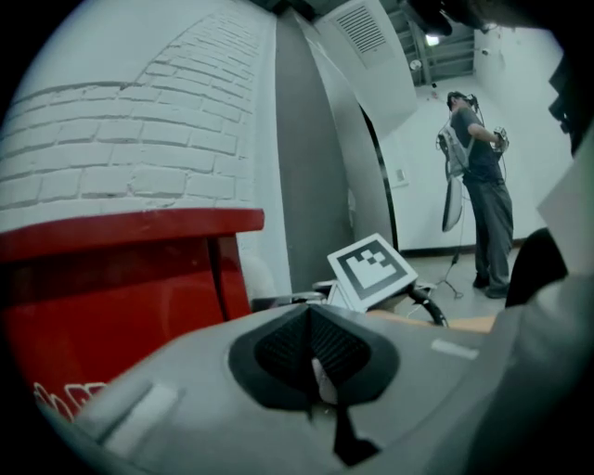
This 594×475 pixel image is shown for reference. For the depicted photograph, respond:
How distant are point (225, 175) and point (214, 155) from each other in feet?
0.197

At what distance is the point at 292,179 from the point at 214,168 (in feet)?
0.648

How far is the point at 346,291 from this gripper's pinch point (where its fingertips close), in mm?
33

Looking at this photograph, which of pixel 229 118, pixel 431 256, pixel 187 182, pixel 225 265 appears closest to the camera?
pixel 225 265

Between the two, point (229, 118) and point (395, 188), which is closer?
point (229, 118)

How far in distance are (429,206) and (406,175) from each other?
28.33 inches

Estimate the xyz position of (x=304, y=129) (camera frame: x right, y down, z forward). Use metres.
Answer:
(0.007, -0.274, 0.311)

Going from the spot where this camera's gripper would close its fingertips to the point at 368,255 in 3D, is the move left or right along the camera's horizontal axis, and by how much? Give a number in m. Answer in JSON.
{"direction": "right", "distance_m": 0.061}

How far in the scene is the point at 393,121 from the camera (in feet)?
6.781

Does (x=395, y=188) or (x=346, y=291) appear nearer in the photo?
(x=346, y=291)

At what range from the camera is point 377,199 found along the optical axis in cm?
40.0

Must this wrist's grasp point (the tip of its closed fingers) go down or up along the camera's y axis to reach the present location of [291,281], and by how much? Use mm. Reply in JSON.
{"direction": "down", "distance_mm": 79}

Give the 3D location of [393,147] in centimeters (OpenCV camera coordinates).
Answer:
(183.4, -176.2, 221.5)

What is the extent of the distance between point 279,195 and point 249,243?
15.9cm

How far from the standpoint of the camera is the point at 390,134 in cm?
219.7

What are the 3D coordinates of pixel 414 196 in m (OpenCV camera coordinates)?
(2.095, -0.727, 2.143)

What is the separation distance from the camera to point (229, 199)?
0.310m

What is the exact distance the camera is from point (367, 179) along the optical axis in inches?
13.19

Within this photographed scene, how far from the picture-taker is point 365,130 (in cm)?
46.7

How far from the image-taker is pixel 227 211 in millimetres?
84

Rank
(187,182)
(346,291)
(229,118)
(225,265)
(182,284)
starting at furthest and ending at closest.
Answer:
(229,118) → (187,182) → (346,291) → (225,265) → (182,284)

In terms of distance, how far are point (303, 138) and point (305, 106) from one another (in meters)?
0.107

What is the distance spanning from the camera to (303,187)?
32.6 centimetres

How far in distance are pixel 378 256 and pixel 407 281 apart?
38mm

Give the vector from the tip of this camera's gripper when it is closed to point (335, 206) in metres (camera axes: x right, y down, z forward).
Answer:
(0.059, -0.111, 0.163)

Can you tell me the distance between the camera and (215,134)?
0.283 metres

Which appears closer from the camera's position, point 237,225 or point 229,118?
point 237,225
